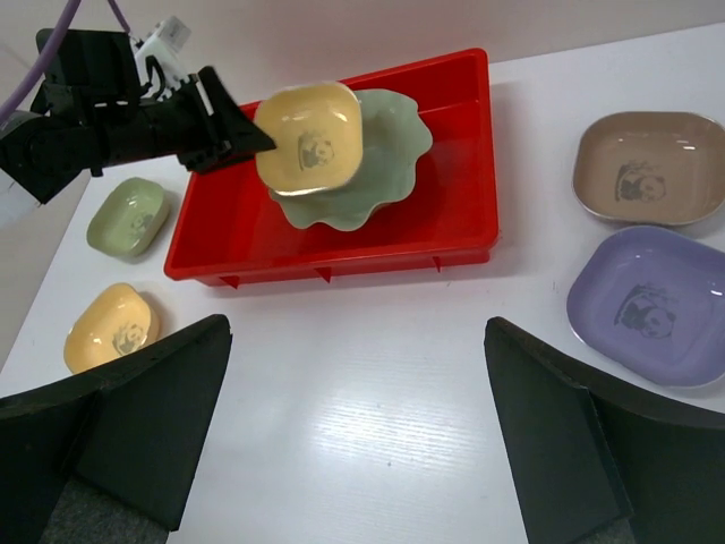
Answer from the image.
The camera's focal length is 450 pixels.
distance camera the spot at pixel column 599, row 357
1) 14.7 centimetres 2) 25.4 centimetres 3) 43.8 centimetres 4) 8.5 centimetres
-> 3
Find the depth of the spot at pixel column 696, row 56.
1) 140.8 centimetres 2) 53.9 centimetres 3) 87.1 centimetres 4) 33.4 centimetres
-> 2
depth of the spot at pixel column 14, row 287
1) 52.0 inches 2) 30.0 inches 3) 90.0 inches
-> 2
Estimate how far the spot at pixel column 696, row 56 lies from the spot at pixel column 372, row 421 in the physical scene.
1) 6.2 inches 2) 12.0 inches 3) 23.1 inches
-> 3
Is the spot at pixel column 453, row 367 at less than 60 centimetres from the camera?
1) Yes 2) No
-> 1
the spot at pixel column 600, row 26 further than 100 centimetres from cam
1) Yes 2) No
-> 2
